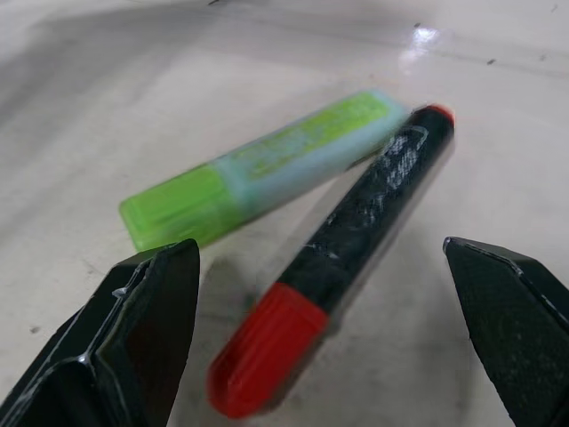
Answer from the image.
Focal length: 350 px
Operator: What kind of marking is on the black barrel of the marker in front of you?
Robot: Worn, whitish printing
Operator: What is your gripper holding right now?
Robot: Nothing, its jaws are open
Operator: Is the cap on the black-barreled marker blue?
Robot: No, the cap is red
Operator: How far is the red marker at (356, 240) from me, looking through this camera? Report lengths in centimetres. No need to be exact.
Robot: about 10 centimetres
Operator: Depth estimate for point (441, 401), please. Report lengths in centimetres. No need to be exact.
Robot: about 9 centimetres
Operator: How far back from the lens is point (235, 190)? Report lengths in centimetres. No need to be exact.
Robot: about 11 centimetres
